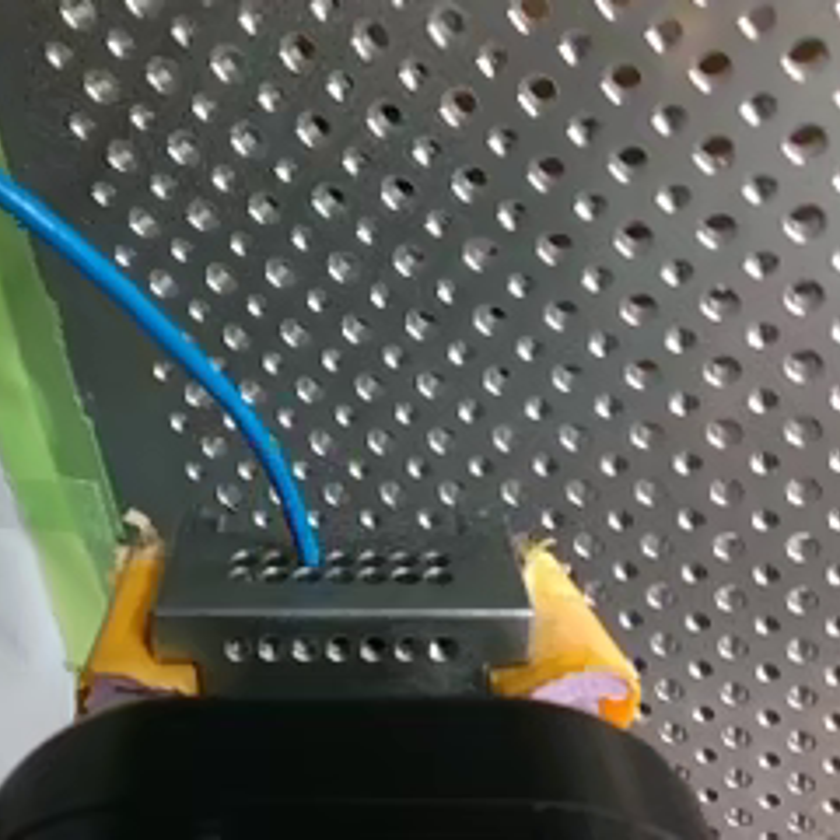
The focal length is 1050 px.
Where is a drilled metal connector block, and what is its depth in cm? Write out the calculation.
Pixel: (393, 621)
Edge pixels: (155, 606), (530, 611)
Size in pixels = sqrt((530 - 155)**2 + (611 - 606)**2) = 375 px
Real size ~ 3.9 cm
Depth = focal length * real size / size in pixels = 1050 * 3.9 / 375 = 10.9 cm
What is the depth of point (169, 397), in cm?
35.0
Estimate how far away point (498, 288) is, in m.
0.293
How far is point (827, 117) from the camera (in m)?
0.246
